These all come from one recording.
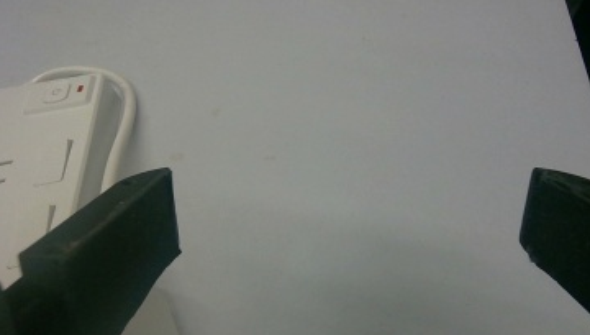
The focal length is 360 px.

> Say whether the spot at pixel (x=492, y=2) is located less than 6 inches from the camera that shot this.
No.
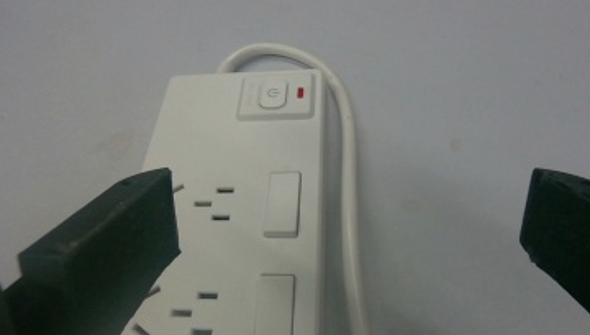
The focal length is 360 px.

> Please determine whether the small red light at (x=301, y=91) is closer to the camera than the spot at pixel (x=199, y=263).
No.
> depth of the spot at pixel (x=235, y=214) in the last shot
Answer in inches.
6.0 inches.
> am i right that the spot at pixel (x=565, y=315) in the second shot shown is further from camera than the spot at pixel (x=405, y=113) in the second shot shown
No.
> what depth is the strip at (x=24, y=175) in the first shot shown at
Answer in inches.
7.6 inches.
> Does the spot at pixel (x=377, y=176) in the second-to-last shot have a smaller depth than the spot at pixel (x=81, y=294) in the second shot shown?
No.
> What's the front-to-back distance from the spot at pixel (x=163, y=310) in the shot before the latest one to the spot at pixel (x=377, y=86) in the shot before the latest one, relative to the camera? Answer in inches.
3.4 inches.
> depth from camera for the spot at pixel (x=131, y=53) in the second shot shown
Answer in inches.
9.8 inches.
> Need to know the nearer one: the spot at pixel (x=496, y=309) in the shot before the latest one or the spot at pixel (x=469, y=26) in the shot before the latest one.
The spot at pixel (x=496, y=309) in the shot before the latest one.
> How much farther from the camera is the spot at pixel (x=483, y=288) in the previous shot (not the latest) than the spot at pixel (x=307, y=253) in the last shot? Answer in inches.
1.0 inches.
